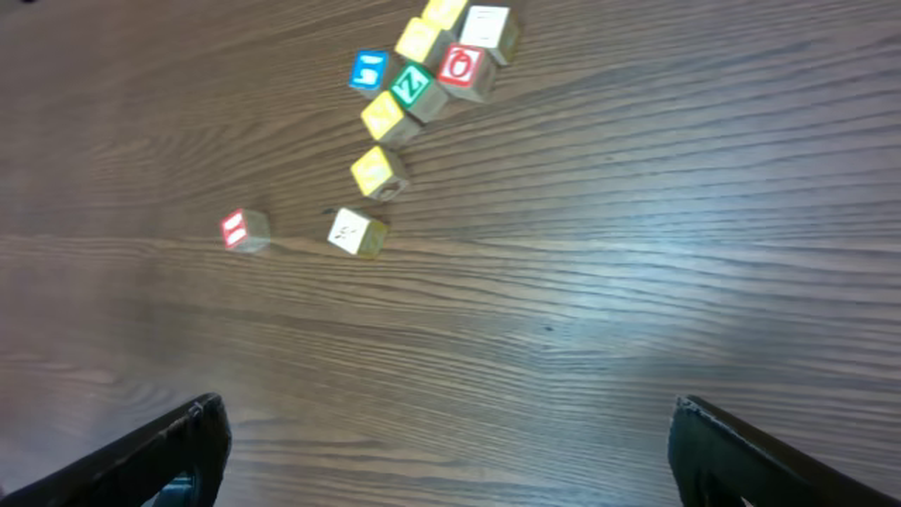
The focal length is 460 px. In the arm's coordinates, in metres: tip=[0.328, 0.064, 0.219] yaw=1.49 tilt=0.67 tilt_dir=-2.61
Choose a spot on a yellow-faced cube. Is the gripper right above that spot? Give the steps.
Yellow-faced cube: pixel (380, 175)
Where the gripper would land: (590, 337)
Error right in the image ≈ -0.149 m
Error up in the image ≈ 0.118 m
Image right, in the arm's axes = (cos(yaw), sin(yaw)) = (cos(1.49), sin(1.49)) = (0.081, 0.997)
Image up, in the arm's axes = (-sin(yaw), cos(yaw)) = (-0.997, 0.081)
Move = error right · image right + error up · image up = -0.149 · (0.081, 0.997) + 0.118 · (-0.997, 0.081) = (-0.130, -0.139) m
Target = tip + move = (0.328, 0.064) + (-0.130, -0.139) = (0.198, -0.075) m
Distance to move = √((-0.130)² + (-0.139)²) = 0.190 m
Lined up (within 0.02 m)? 0.190 ≥ 0.02, so no
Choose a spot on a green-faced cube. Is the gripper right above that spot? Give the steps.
Green-faced cube: pixel (420, 96)
Where the gripper would land: (590, 337)
Error right in the image ≈ -0.115 m
Error up in the image ≈ 0.176 m
Image right, in the arm's axes = (cos(yaw), sin(yaw)) = (cos(1.49), sin(1.49)) = (0.081, 0.997)
Image up, in the arm's axes = (-sin(yaw), cos(yaw)) = (-0.997, 0.081)
Move = error right · image right + error up · image up = -0.115 · (0.081, 0.997) + 0.176 · (-0.997, 0.081) = (-0.185, -0.100) m
Target = tip + move = (0.328, 0.064) + (-0.185, -0.100) = (0.143, -0.036) m
Distance to move = √((-0.185)² + (-0.100)²) = 0.210 m
Lined up (within 0.02 m)? 0.210 ≥ 0.02, so no
